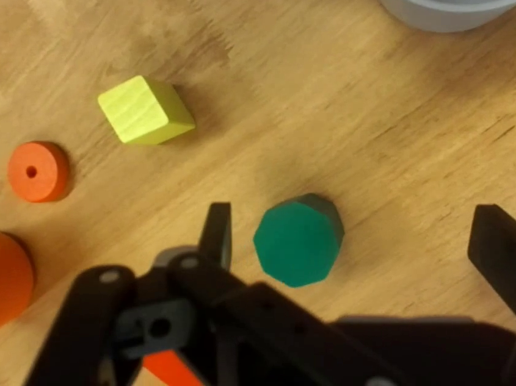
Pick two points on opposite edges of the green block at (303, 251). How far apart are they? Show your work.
True size ≈ 3.8 cm
Edges: (288, 200), (312, 283)
Apparent size = √((312 - 288)² + (283 - 200)²) = 86 px
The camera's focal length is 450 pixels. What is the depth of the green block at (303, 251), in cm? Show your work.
Depth = focal length · true size / apparent size = 450 · 3.8 / 86 = 19.9 cm
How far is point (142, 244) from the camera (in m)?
0.262
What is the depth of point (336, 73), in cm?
23.0
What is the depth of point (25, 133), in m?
0.279
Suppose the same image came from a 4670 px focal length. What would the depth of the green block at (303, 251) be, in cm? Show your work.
Depth = focal length · true size / apparent size = 4670 · 3.8 / 86 = 206.3 cm
